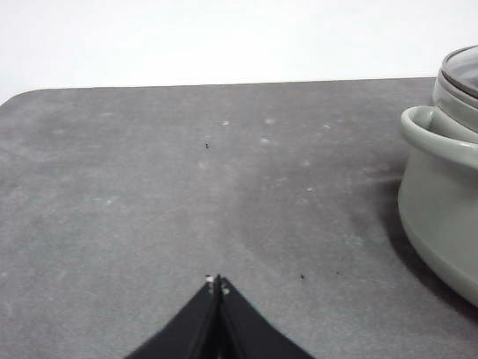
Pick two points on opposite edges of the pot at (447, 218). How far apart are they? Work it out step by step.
Actual size ≈ 16.6 cm
Opposite edges: (445, 57), (445, 283)
Size in the image = 283 - 57 = 226 px
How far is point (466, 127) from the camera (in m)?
0.236
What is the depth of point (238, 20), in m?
0.703
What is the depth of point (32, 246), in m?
0.353
